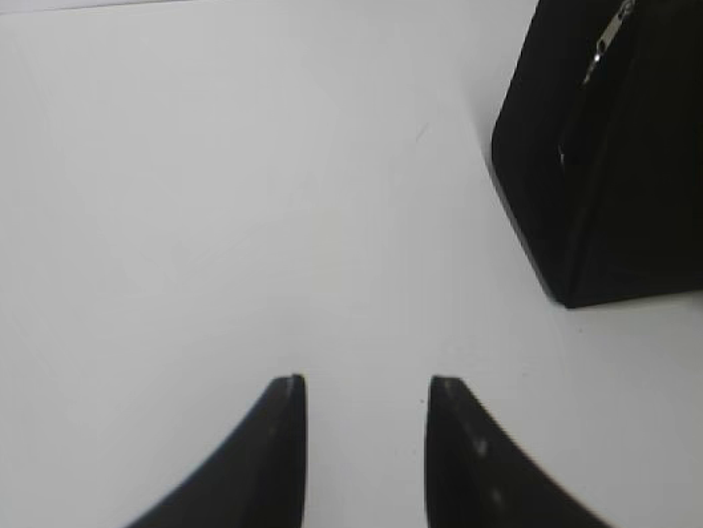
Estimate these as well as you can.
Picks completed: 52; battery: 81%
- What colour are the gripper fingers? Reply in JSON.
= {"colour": "black"}
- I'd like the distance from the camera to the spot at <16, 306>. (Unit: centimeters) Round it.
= 45
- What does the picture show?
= A mostly empty white surface with a black object, which looks like a bag or pouch with a zipper, at the upper right and two dark gripper fingers at the bottom edge.
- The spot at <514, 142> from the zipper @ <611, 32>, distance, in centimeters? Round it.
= 15
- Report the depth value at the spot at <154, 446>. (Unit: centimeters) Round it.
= 39
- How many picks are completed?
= 52 picks
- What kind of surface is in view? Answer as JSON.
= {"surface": "plain, smooth white surface, like a tabletop"}
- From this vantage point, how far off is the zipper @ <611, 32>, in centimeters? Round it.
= 33
